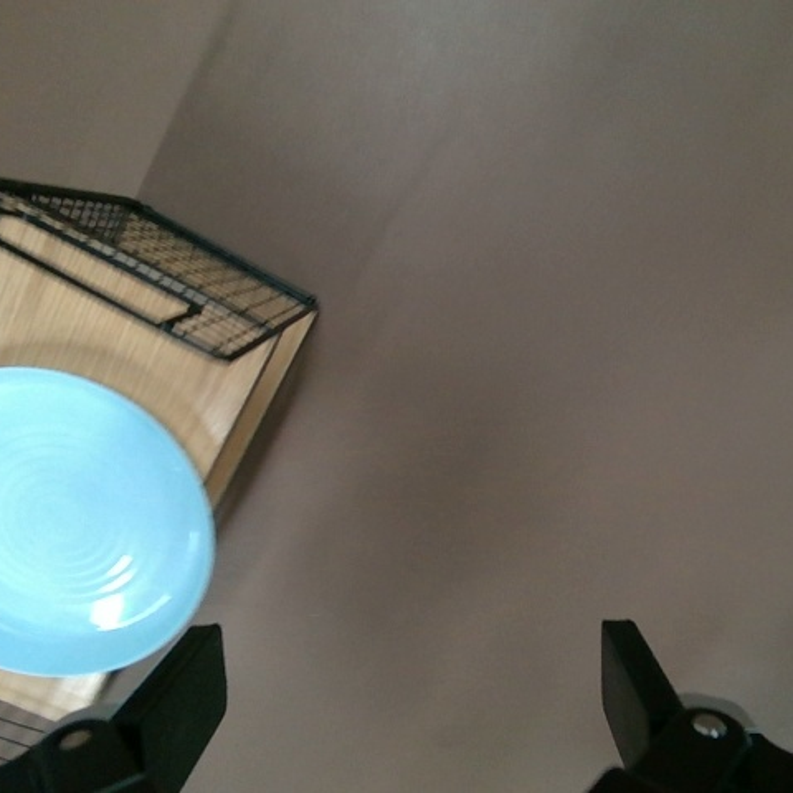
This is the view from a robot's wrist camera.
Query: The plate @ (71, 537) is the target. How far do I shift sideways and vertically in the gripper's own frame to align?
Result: Left 20.5 cm, then down 4.1 cm.
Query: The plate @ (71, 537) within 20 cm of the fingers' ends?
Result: No.
